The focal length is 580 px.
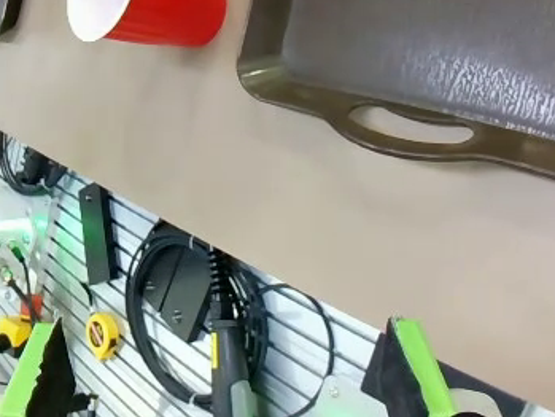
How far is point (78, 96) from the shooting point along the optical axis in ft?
2.029

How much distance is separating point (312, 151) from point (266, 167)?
44 mm

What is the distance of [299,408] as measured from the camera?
596 mm

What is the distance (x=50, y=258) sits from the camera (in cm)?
93.6

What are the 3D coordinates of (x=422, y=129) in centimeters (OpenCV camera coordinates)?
(9.1, -4.8, 35.0)

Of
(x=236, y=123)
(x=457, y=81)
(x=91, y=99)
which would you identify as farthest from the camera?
(x=91, y=99)

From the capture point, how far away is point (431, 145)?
31.6 cm

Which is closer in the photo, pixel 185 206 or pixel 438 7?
pixel 438 7

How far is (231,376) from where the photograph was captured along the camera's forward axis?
59.7cm

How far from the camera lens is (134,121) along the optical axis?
1.800 ft

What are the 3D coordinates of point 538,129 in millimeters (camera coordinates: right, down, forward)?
(148, -42, 303)

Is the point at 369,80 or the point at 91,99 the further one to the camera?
the point at 91,99

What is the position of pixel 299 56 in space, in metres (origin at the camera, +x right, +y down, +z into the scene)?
(0.017, -0.111, 0.413)

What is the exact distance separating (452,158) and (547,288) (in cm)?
9.2

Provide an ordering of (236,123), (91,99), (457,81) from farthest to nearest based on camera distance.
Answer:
(91,99), (236,123), (457,81)

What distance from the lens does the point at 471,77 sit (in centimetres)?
32.8

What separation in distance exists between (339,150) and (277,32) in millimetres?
104

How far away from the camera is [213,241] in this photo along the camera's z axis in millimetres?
472

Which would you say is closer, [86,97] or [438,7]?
[438,7]

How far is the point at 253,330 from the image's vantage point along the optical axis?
0.622 meters

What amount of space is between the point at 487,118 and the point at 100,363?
70.5cm

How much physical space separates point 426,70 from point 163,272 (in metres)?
0.473

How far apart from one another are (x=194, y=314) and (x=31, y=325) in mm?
375
